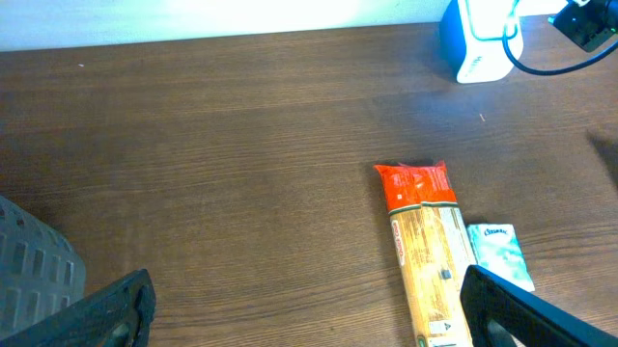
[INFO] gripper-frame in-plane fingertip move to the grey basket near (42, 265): left by 0.223 m, down by 0.110 m
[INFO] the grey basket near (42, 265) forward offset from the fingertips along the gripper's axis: 0.127 m
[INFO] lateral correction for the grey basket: left by 0.223 m
